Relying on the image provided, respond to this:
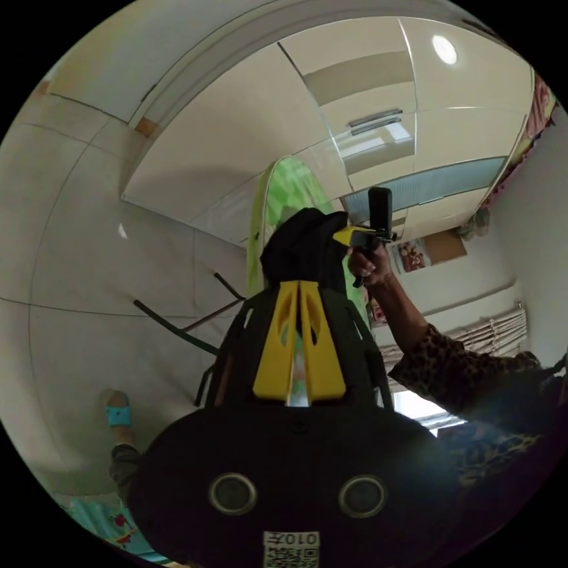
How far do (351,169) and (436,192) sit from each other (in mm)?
827

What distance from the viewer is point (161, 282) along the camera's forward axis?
689 millimetres

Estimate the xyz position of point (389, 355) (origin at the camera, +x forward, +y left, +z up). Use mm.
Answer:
(1879, -1264, -872)

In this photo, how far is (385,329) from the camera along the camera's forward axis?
82.05 inches

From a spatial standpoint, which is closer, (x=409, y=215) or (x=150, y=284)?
(x=150, y=284)

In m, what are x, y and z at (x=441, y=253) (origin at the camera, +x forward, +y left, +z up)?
(1.805, -2.048, 0.408)

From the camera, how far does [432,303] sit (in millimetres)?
1863

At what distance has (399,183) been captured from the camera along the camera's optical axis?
89.4 centimetres

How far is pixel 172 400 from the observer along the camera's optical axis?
55.1 centimetres

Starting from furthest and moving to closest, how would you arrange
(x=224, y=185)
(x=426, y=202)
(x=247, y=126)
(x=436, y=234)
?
(x=436, y=234) > (x=426, y=202) > (x=224, y=185) > (x=247, y=126)

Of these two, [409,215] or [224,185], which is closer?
[224,185]

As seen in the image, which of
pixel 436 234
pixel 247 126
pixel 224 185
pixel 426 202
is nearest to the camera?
pixel 247 126

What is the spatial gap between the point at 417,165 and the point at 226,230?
1.21 metres

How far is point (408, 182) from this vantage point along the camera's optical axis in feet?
2.90

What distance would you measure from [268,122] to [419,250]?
2.37m

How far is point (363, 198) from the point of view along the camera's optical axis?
104.8 centimetres

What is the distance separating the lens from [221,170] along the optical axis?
0.64 m

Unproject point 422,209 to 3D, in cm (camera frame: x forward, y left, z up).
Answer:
(119.8, -116.9, 63.9)

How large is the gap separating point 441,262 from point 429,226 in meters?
0.65

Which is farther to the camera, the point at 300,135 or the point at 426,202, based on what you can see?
the point at 426,202

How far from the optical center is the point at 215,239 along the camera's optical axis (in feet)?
3.53

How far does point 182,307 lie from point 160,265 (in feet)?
0.70

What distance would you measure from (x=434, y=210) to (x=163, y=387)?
220.3 centimetres
